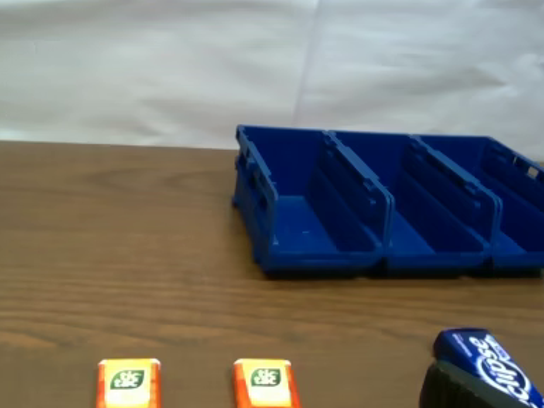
How far is the surface at (394,290) located from the surface at (506,16)?
Options: 414mm | 276mm
414mm
The surface at (394,290) is how far from the camera?
Options: 258mm | 413mm
413mm
The surface at (417,140) or the surface at (459,0): which one is nearer the camera?
Options: the surface at (417,140) | the surface at (459,0)
the surface at (417,140)
Estimate depth: the surface at (77,69).
Options: 853mm | 520mm
520mm
What depth does the camera see the surface at (54,312) at?
Options: 309mm | 78mm | 617mm | 155mm
309mm
Checking: how far is the surface at (102,322) from my camera right now?
Options: 626mm | 311mm | 441mm | 889mm
311mm
For this image, determine the depth of the surface at (506,16).
Options: 416mm | 628mm
628mm
